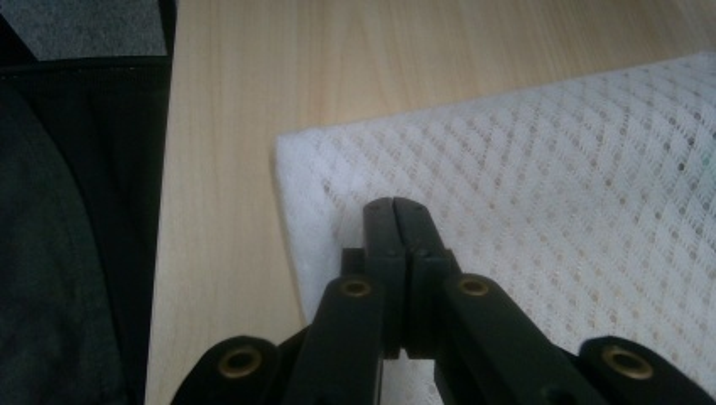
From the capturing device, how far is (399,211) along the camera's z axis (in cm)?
9.5

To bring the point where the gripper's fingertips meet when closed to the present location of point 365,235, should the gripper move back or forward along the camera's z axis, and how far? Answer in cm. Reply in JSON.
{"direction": "back", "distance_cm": 2.8}

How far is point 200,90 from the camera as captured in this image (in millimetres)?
138

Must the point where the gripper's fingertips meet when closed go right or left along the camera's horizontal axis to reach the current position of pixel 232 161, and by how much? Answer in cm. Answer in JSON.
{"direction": "left", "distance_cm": 5.4}

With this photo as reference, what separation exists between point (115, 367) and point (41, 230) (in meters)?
0.07

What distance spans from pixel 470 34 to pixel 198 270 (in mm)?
136

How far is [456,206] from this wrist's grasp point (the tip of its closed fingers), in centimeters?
3.6

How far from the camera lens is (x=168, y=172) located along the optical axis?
5.08 inches

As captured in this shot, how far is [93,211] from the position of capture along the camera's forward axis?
0.550 feet

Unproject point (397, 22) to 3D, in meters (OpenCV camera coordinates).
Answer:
(0.017, -0.074, 0.150)

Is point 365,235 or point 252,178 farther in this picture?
point 252,178

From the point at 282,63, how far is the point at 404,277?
105 mm

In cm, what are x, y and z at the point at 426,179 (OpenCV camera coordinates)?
(2.5, -0.8, 13.5)

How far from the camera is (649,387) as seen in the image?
0.161ft

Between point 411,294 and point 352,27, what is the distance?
11.7 centimetres

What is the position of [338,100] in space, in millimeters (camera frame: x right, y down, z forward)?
(-7, -39, 140)

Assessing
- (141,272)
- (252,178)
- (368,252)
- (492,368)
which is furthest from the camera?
(141,272)

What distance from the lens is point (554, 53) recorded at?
149 mm

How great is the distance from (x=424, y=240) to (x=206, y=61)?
114 mm

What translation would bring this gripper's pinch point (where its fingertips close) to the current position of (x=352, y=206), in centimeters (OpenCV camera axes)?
(-1.1, -0.5, 0.8)

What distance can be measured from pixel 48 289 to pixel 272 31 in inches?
5.56

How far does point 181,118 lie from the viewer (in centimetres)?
13.5

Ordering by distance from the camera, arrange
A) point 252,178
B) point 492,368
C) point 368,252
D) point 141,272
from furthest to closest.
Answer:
point 141,272, point 252,178, point 368,252, point 492,368

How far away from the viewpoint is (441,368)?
0.233 feet

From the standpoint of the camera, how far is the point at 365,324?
58 mm

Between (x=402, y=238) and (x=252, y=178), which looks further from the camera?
(x=252, y=178)
